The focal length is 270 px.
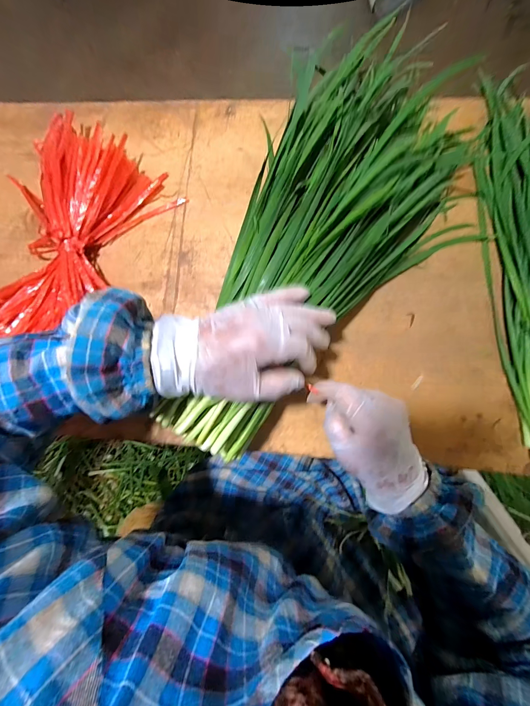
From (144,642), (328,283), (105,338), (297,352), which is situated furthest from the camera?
(328,283)

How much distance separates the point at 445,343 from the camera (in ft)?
1.059

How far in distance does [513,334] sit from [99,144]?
20.88 inches

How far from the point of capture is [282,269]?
0.841 feet

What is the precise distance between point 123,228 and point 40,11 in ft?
5.576

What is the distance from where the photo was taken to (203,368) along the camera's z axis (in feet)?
0.655

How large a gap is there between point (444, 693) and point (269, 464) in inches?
10.46

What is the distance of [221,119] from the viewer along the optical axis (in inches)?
14.33

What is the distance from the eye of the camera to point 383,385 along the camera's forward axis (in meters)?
0.325

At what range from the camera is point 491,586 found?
0.219 meters

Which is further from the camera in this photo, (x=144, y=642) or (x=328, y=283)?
(x=328, y=283)

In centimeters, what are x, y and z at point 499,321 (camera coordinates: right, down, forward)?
(27.0, -3.6, 31.4)

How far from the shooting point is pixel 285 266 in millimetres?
257

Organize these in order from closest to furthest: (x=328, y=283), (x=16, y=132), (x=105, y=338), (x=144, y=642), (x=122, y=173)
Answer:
(x=144, y=642) → (x=105, y=338) → (x=328, y=283) → (x=122, y=173) → (x=16, y=132)

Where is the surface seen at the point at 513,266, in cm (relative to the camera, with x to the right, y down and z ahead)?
(28.0, -9.8, 30.8)

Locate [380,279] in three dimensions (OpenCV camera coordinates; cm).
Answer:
(13.4, -8.5, 31.8)

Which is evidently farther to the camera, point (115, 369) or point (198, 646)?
point (115, 369)

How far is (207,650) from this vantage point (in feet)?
0.472

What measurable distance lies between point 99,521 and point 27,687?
81.7cm

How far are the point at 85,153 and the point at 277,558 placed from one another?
1.610ft

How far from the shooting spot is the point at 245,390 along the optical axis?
20.8 centimetres

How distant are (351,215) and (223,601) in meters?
0.322

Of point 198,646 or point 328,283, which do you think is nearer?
point 198,646
